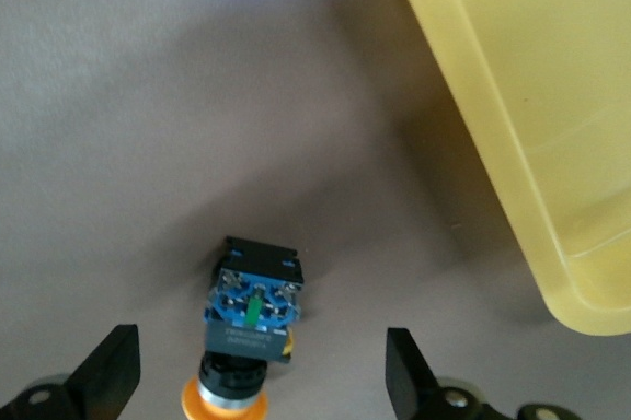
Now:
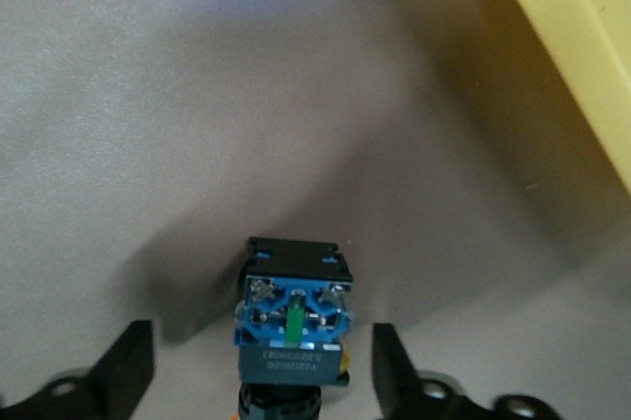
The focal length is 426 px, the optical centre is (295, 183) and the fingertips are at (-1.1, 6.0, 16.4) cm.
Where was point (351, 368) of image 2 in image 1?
[293, 350]
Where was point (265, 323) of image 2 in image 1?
[231, 306]
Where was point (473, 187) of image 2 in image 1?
[410, 219]
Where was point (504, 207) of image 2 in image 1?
[432, 238]
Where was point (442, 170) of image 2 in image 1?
[387, 201]
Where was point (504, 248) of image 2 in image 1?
[428, 270]
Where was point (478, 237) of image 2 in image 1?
[409, 258]
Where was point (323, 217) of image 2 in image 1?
[289, 227]
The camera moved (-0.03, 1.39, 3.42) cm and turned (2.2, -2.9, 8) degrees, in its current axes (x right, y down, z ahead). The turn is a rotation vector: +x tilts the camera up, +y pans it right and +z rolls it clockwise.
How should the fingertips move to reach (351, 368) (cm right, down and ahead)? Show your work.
Match in image 1: (293, 350)
Lens distortion: small, but the point shifts too little to triangulate reliably
Depth ≈ 16.7 cm
Right of the camera = (x − centre x) × depth ÷ focal length = (351 − 295) × 16.7 ÷ 426 = 2.2 cm
Down from the camera = (y − centre y) × depth ÷ focal length = (368 − 183) × 16.7 ÷ 426 = 7.3 cm
Offset = (right, down, depth) − fingertips = (2.2, 7.3, 16.7) − (-1.1, 6.0, 16.4) = (3.3, 1.3, 0.3) cm
Between the fingers? maybe
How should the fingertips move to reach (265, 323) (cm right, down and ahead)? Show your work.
Match in image 1: (231, 306)
Lens distortion: small
Without the rotation = (231, 306) rotated by (-2.2, 2.9, -8) degrees = (271, 329)
Shift in x = 271 − 265 = 6 px, too small to triangulate
Depth ≈ 12.9 cm
Right of the camera = (x − centre x) × depth ÷ focal length = (265 − 295) × 12.9 ÷ 426 = -0.9 cm
Down from the camera = (y − centre y) × depth ÷ focal length = (323 − 183) × 12.9 ÷ 426 = 4.2 cm
Offset = (right, down, depth) − fingertips = (-0.9, 4.2, 12.9) − (-1.1, 6.0, 16.4) = (0.2, -1.8, -3.5) cm
Between the fingers? no
